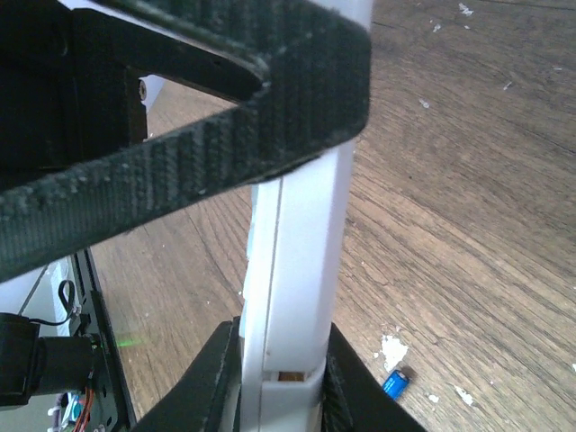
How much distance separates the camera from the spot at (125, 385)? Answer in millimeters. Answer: about 385 millimeters
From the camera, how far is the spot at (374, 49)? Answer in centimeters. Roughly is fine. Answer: about 28 centimeters
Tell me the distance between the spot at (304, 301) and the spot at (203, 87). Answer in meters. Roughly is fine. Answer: about 0.07 meters
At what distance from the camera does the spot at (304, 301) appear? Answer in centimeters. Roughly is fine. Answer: about 6 centimeters
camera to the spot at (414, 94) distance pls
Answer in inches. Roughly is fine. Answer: about 10 inches
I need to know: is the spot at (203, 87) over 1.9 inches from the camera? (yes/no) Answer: yes
